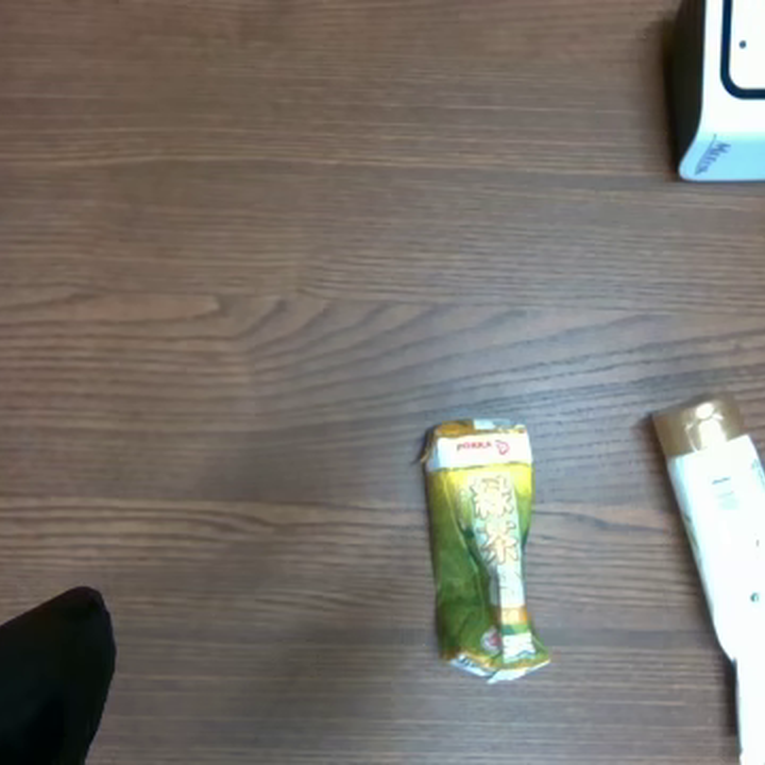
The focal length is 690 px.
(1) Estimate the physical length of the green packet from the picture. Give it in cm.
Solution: It's 13.7 centimeters long.
